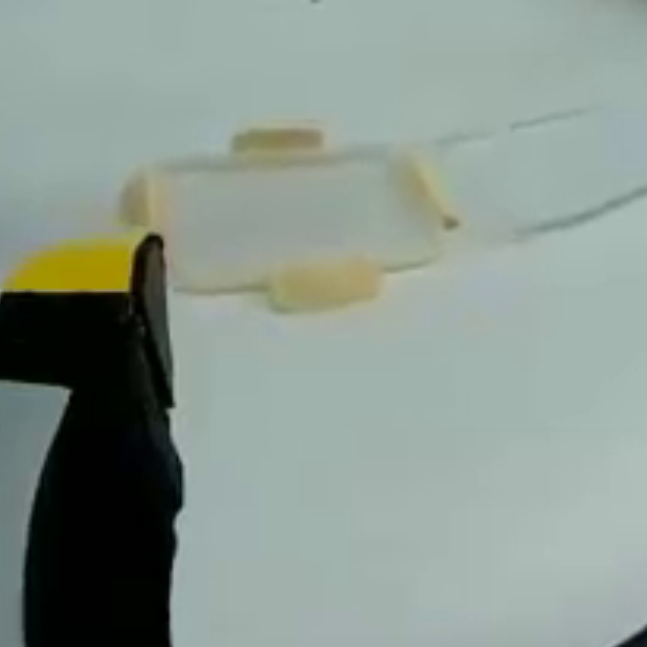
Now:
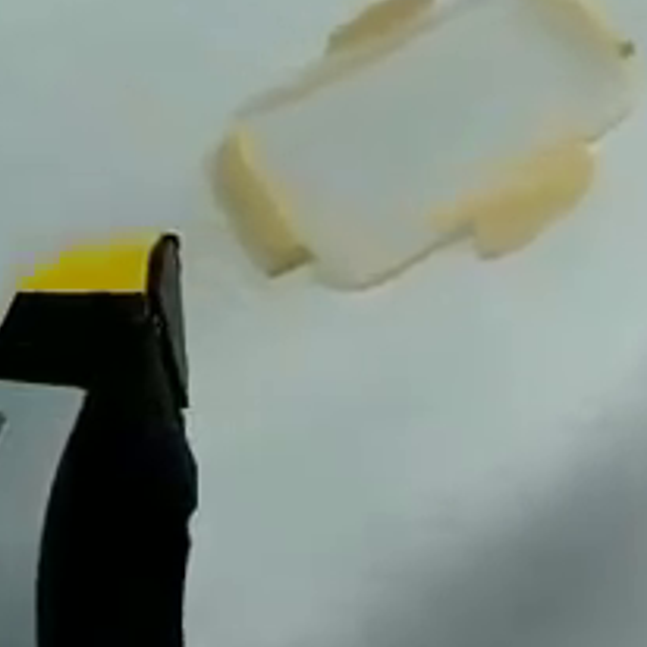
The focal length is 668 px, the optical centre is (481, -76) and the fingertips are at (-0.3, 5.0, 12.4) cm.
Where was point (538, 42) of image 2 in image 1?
[384, 195]
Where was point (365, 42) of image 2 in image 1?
[261, 152]
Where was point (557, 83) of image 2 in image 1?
[383, 226]
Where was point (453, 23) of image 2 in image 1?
[332, 165]
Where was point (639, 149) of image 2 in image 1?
[427, 291]
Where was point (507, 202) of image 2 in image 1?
[301, 282]
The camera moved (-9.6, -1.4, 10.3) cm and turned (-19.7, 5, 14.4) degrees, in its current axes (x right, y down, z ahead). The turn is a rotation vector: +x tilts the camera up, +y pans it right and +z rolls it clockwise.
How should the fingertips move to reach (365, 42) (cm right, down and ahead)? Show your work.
Match in image 1: (261, 152)
Lens distortion: too large to triangulate
Depth ≈ 31.7 cm
Right of the camera = (x - centre x) · depth / focal length = (365 - 481) · 31.7 / 668 = -5.5 cm
Down from the camera = (y - centre y) · depth / focal length = (42 - (-76)) · 31.7 / 668 = 5.6 cm
Offset = (right, down, depth) - fingertips = (-5.5, 5.6, 31.7) - (-0.3, 5.0, 12.4) = (-5.2, 0.6, 19.3) cm
If I closed now, would that point be between the fingertips? no
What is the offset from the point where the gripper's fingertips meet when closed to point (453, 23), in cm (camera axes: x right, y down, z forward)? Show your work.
Match in image 1: (332, 165)
Lens distortion: large, but it mostly cancels out here
With the camera's turn undone = (332, 165) rotated by (19.7, -5, -14.4) degrees = (316, -35)
Parallax in x = 316 - 453 = -137 px
Pixels from centre = 316 - 481 = -165 px
Depth = (focal length · move right - pixels from centre · move ahead) / parallax = (668 · (-9.6) - (-165) · 10.3) / (-137) = (-6412.8 - (-1699.5)) / (-137) = -4713.3 / (-137) = 34.4 cm
Right of the camera = (x - centre x) · depth / focal length = (453 - 481) · 34.4 / 668 = -1.4 cm
Down from the camera = (y - centre y) · depth / focal length = (23 - (-76)) · 34.4 / 668 = 5.1 cm
Offset = (right, down, depth) - fingertips = (-1.4, 5.1, 34.4) - (-0.3, 5.0, 12.4) = (-1.1, 0.1, 22.0) cm
If I closed now, would that point be between the fingertips? no
